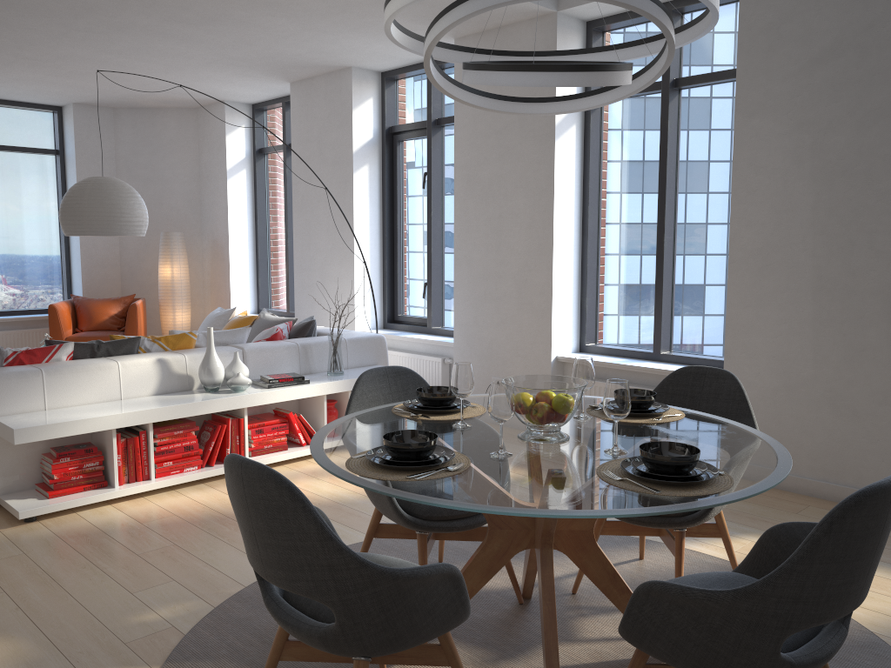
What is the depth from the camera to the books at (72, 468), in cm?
421.5
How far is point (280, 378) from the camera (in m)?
5.006
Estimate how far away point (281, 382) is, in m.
5.029
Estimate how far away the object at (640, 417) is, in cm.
289.6
